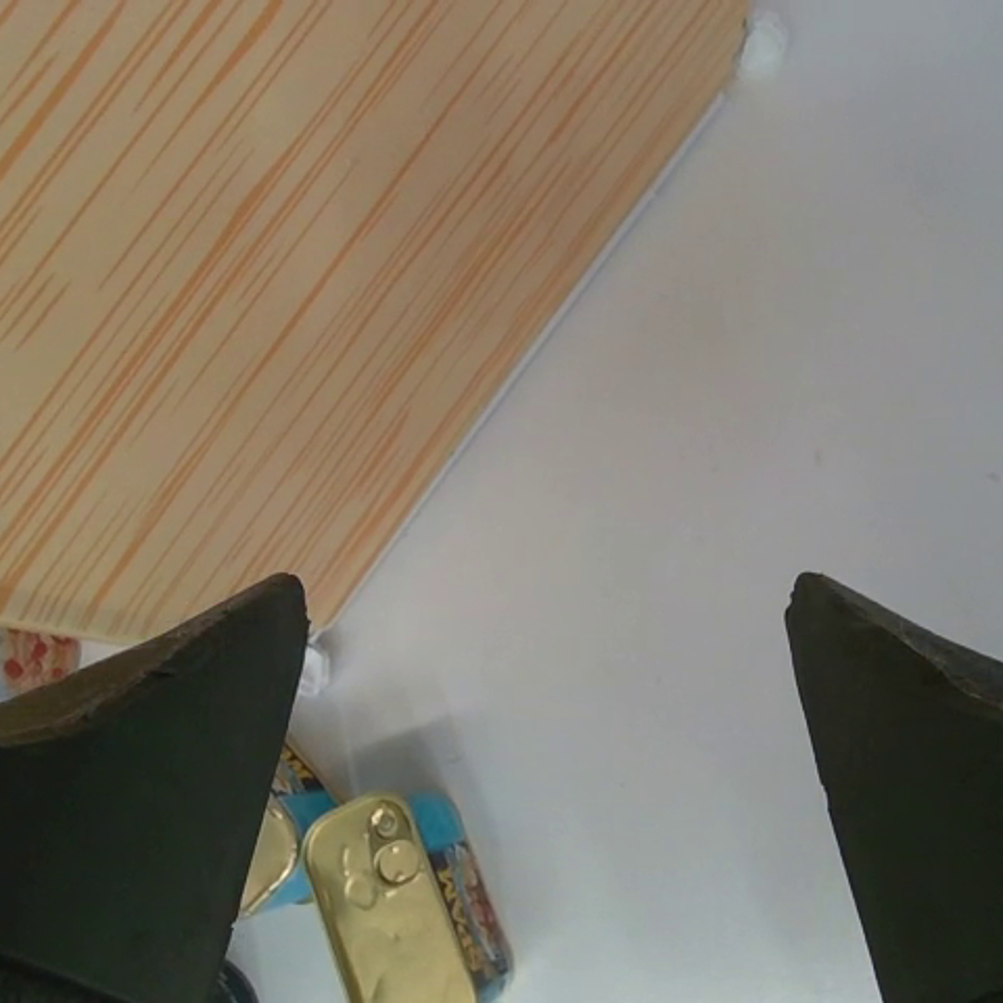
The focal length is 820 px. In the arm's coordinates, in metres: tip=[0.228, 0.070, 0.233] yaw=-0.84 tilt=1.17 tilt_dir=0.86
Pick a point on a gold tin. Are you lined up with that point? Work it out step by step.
Gold tin: at (377, 893)
Going straight down, the gripper lands at: (692, 666)
Gap right in the picture ≈ -0.127 m
Gap up in the picture ≈ -0.092 m
Picture right, in the arm's axes = (cos(yaw), sin(yaw)) = (cos(-0.84), sin(-0.84)) = (0.667, -0.745)
Picture up, in the arm's axes = (-sin(yaw), cos(yaw)) = (0.745, 0.667)
Move = gap right × picture right + gap up × picture up = -0.127 × (0.667, -0.745) + (-0.092) × (0.745, 0.667) = (-0.153, 0.033) m
New position = tip + move = (0.228, 0.070) + (-0.153, 0.033) = (0.075, 0.103) m
Distance to move = √((-0.153)² + 0.033²) = 0.157 m
Lined up (within 0.02 m)? 0.157 ≥ 0.02, so no
